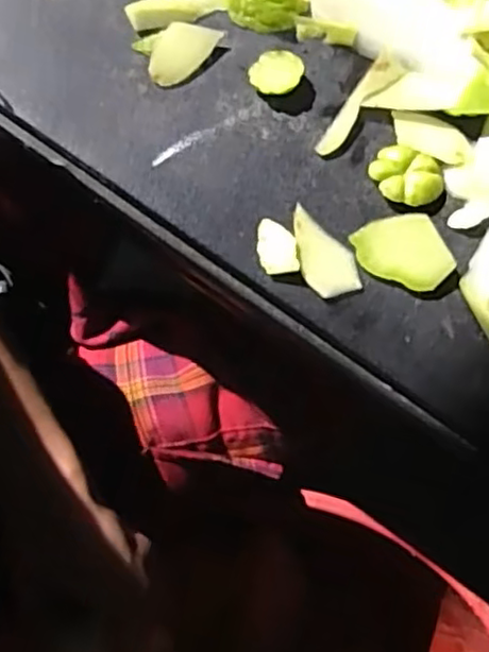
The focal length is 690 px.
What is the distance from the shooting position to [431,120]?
38.3 centimetres

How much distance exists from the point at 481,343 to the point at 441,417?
0.044 meters

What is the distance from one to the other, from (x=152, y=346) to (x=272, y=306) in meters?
0.180

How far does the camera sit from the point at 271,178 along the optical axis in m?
0.368

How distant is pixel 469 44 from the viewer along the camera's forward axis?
382mm

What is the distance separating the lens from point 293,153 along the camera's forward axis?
14.68 inches

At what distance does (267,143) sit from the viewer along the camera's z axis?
0.373 metres

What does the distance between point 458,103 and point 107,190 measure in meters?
0.194

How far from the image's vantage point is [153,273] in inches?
19.42

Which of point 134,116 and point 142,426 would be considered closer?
point 134,116

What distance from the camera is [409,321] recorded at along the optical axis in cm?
35.5

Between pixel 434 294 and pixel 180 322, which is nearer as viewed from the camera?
pixel 434 294

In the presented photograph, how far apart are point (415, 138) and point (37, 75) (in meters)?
0.208

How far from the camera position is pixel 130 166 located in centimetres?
36.4

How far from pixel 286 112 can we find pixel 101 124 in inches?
3.98

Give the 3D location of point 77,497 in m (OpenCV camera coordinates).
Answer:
(-0.093, 0.095, 0.381)

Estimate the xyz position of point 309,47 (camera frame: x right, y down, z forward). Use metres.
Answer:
(0.037, -0.159, 0.391)

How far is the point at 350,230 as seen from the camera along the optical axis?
0.360 metres

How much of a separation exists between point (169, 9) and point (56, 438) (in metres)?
0.249

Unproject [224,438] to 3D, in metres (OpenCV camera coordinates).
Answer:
(-0.014, 0.080, 0.491)

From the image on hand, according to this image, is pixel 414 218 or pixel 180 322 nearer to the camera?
pixel 414 218
